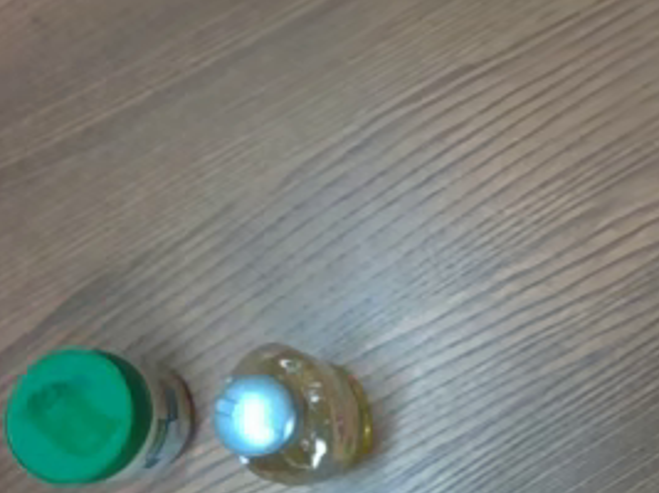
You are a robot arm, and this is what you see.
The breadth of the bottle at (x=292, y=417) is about 61 millimeters.
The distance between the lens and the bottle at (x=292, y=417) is 367 millimeters.
